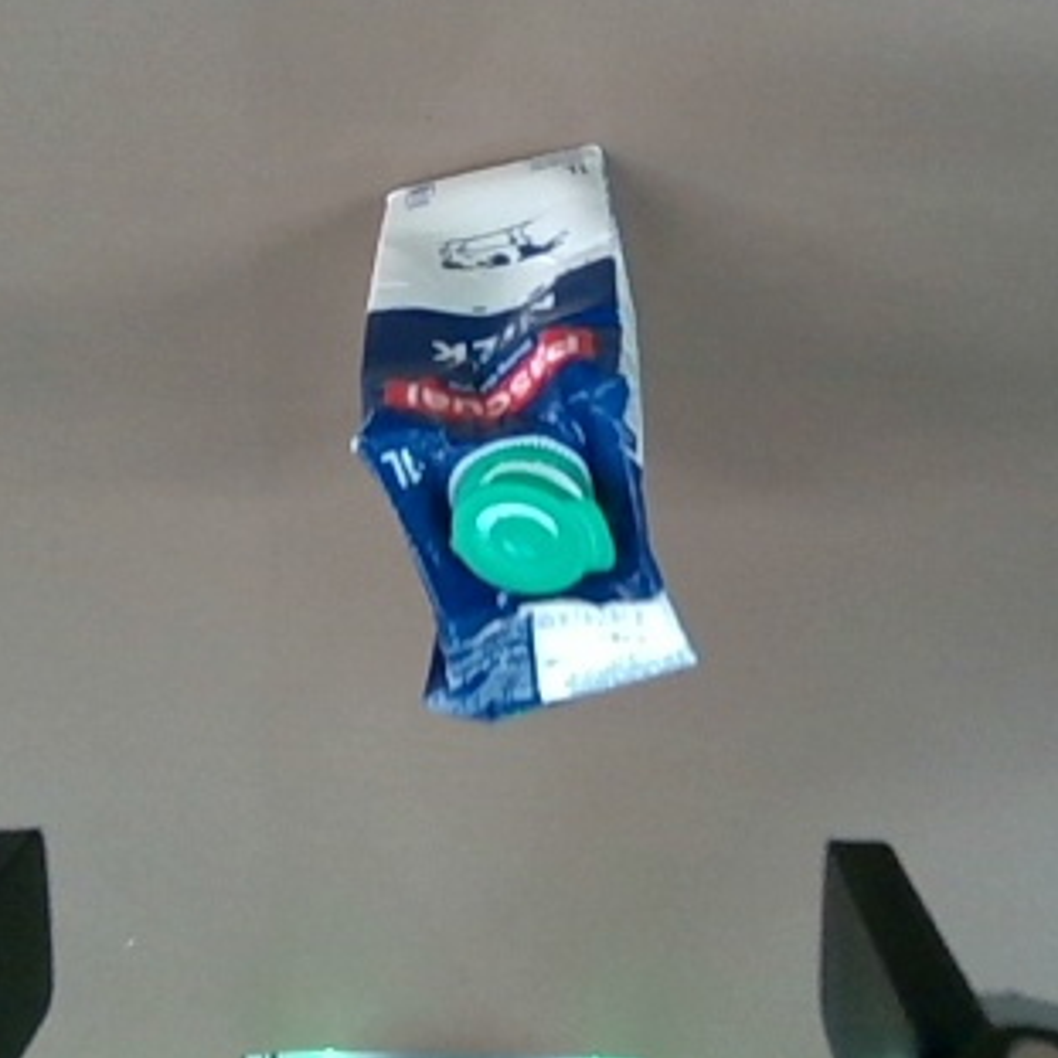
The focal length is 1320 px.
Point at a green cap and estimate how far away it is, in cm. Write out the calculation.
Location: (532, 532)
Edge pixels: (496, 444), (552, 594)
Span in the image = sqrt((552 - 496)**2 + (594 - 444)**2) = 160 px
Actual span ~ 3.5 cm
Distance from the camera = focal length * actual span / span in the image = 1320 * 3.5 / 160 = 28.9 cm
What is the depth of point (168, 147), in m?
0.440
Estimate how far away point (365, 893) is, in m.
0.585
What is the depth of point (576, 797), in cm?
56.5
